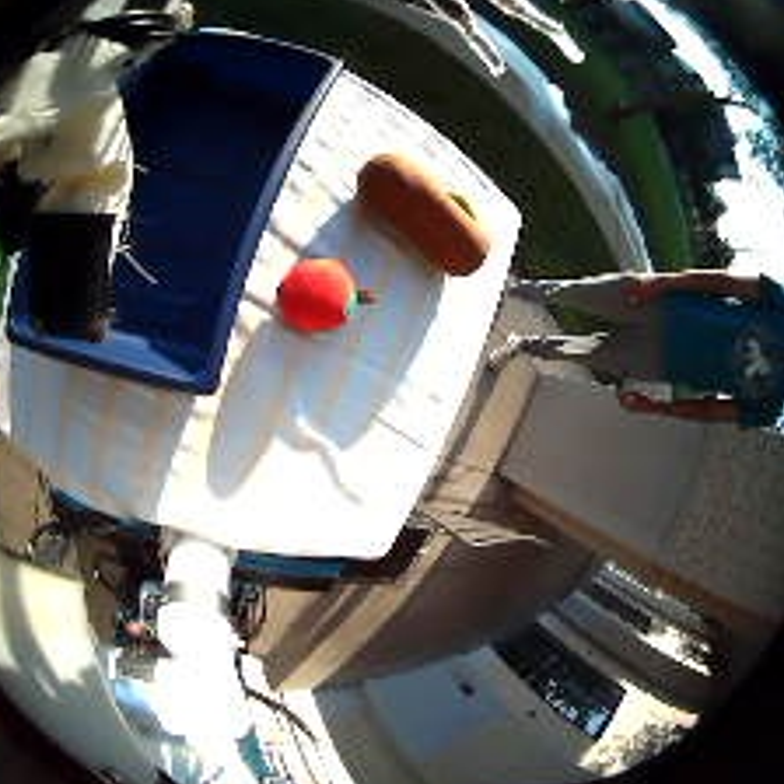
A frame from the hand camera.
**Edge to edge, how wide is the round red toy near [316, 292], in mm?**
~84 mm

**How much distance separates the camera from the round red toy near [316, 292], in mm?**
~249 mm

**Please tell me the depth of the brown toy near [400, 190] as seen from the camera. [mm]**
~261 mm

